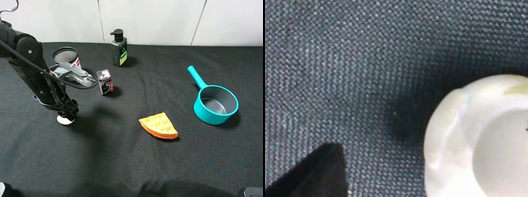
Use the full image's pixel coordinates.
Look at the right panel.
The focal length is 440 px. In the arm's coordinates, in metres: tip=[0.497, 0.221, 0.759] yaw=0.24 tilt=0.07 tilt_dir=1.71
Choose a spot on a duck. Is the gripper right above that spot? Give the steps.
Duck: pixel (498, 157)
Going straight down, the gripper lands at: (474, 171)
Error right in the picture ≈ 0.006 m
Error up in the picture ≈ 0.008 m
Picture right, in the arm's axes = (cos(yaw), sin(yaw)) = (cos(0.24), sin(0.24)) = (0.971, 0.238)
Picture up, in the arm's axes = (-sin(yaw), cos(yaw)) = (-0.238, 0.971)
Move = error right × picture right + error up × picture up = 0.006 × (0.971, 0.238) + 0.008 × (-0.238, 0.971) = (0.004, 0.009) m
New position = tip + move = (0.497, 0.221) + (0.004, 0.009) = (0.501, 0.230) m
Distance to move = √(0.004² + 0.009²) = 0.010 m
Lined up (within 0.02 m)? 0.010 < 0.02, so yes
